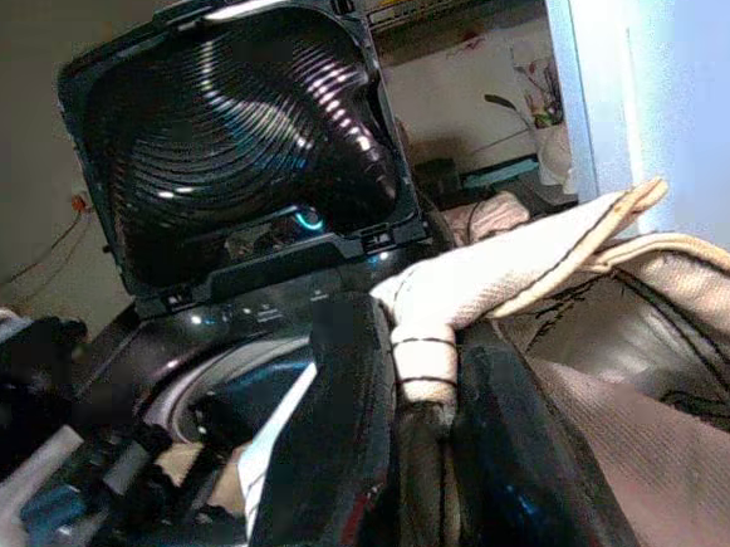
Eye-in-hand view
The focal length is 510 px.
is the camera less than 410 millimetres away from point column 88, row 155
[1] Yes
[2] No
2
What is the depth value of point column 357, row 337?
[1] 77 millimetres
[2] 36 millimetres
1
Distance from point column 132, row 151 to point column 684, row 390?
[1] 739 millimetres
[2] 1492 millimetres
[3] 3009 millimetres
1
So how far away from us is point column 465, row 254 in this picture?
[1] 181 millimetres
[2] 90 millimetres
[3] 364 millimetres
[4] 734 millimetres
2
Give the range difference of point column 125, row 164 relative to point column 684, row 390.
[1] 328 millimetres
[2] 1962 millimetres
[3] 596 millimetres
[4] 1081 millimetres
3
